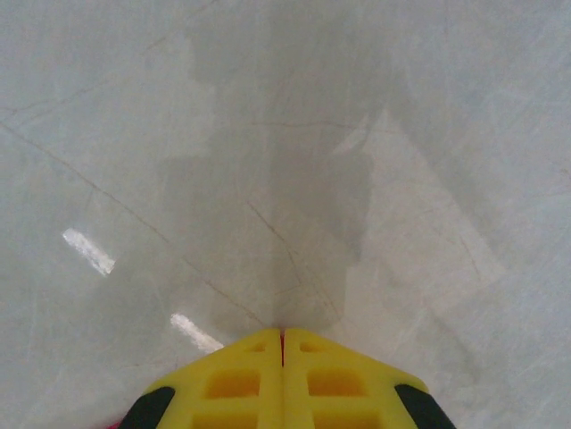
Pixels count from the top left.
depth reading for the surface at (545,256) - 89 mm
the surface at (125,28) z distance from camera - 66 mm
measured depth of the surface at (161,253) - 84 mm
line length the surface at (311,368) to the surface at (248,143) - 48 mm
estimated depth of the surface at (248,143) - 75 mm
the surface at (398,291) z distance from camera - 91 mm
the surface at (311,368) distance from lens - 70 mm
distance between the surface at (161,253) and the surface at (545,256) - 97 mm
